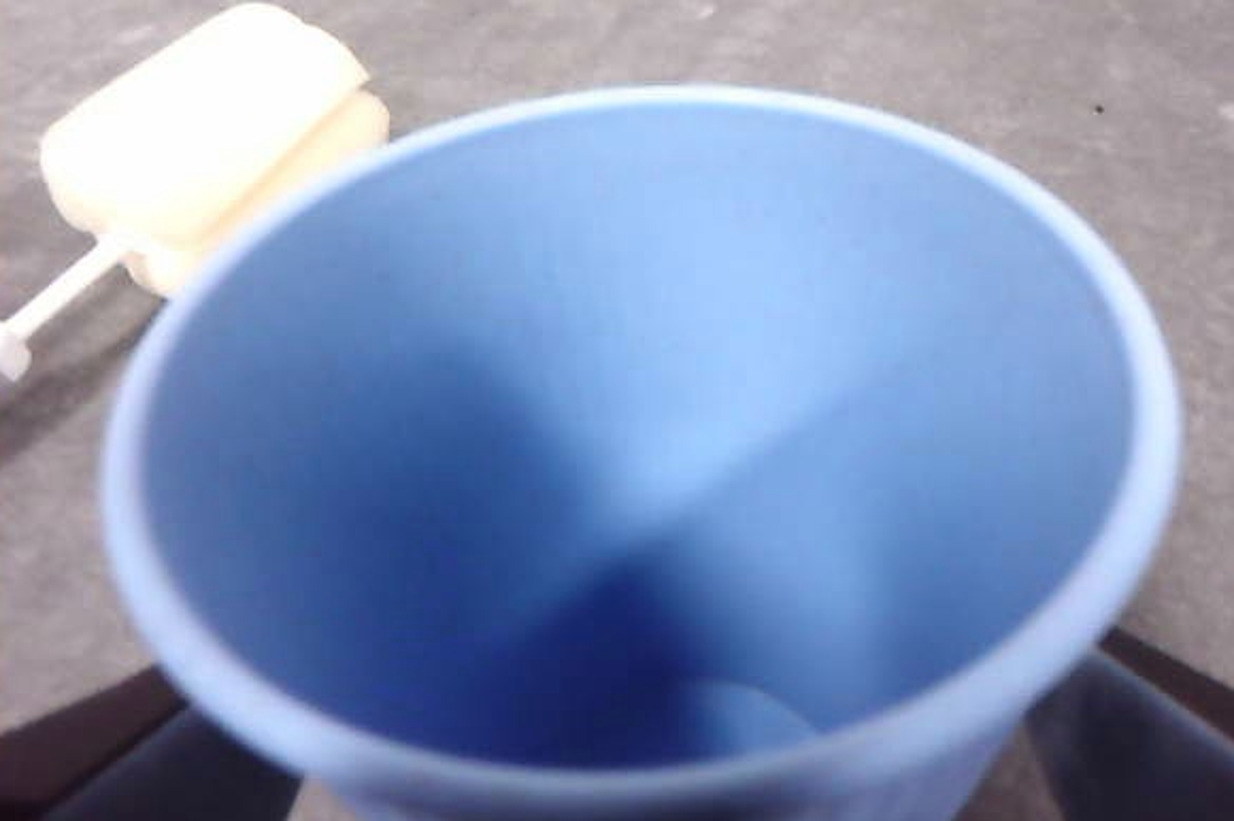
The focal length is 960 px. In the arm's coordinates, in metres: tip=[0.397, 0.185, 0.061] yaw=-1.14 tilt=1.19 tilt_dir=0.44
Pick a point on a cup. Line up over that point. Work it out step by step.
Cup: pixel (635, 483)
Spot straight below the gripper: (679, 729)
Gap right in the picture ~ -0.006 m
Gap up in the picture ~ 0.015 m
Picture right, in the arm's axes = (cos(yaw), sin(yaw)) = (cos(-1.14), sin(-1.14)) = (0.418, -0.909)
Picture up, in the arm's axes = (-sin(yaw), cos(yaw)) = (0.909, 0.418)
Move = gap right * picture right + gap up * picture up = -0.006 * (0.418, -0.909) + 0.015 * (0.909, 0.418) = (0.011, 0.012) m
New position = tip + move = (0.397, 0.185) + (0.011, 0.012) = (0.408, 0.197) m
Length of the move = sqrt(0.011**2 + 0.012**2) = 0.016 m
Lined up to begin with (within 0.02 m)? 0.016 < 0.02, so yes
